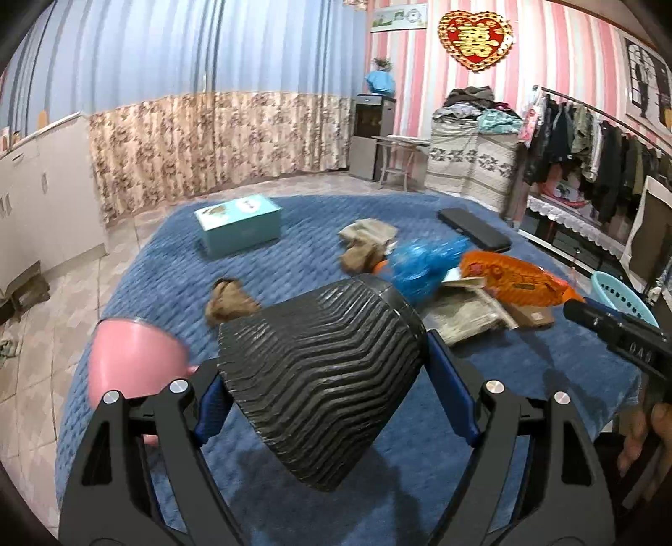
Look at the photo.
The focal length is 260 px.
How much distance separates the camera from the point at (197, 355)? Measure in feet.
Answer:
0.6 feet
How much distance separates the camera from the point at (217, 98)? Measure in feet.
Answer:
5.8 feet
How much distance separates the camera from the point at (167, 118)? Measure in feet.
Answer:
5.0 feet
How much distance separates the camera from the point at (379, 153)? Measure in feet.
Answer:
8.8 feet
